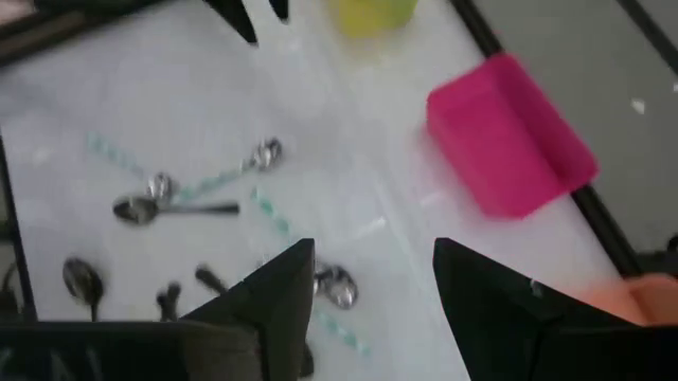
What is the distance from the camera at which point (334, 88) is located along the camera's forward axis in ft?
1.661

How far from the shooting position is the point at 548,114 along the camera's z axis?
0.416 meters

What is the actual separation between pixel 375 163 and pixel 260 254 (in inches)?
7.87

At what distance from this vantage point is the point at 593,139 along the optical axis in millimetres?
1321

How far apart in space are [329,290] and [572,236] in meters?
0.318

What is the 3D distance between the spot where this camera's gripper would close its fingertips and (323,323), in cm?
35.6

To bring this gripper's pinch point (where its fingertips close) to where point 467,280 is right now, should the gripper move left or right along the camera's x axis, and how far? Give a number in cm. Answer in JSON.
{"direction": "right", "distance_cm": 2.1}

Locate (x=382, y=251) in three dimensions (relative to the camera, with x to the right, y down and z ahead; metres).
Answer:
(0.056, 0.077, 0.449)

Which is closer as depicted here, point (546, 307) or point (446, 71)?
point (546, 307)

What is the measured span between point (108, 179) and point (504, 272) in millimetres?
565

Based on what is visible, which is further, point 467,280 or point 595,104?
point 595,104

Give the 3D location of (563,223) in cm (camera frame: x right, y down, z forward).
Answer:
(28.8, 4.0, 44.0)

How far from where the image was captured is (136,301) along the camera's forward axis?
455 millimetres

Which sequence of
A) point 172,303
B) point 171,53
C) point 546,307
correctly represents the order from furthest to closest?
point 171,53 > point 172,303 > point 546,307

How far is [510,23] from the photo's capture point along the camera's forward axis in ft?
4.794

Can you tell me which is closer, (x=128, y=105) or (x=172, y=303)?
(x=172, y=303)

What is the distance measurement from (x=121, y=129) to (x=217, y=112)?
0.151 metres

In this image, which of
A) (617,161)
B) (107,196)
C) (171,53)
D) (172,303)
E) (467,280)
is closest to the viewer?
(467,280)

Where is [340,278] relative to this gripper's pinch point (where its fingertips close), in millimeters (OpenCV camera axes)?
(-10, 89, 319)

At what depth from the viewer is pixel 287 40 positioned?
0.530 meters

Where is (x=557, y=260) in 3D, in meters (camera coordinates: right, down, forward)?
(0.276, 0.087, 0.430)

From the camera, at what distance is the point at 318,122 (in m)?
0.496

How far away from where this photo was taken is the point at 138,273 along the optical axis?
46.3 cm

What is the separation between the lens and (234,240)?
465 mm

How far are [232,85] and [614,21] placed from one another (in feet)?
5.572

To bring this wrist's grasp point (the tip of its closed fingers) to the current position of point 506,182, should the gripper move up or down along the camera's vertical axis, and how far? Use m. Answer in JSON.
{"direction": "up", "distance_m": 0.032}

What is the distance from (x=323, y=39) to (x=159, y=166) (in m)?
0.311
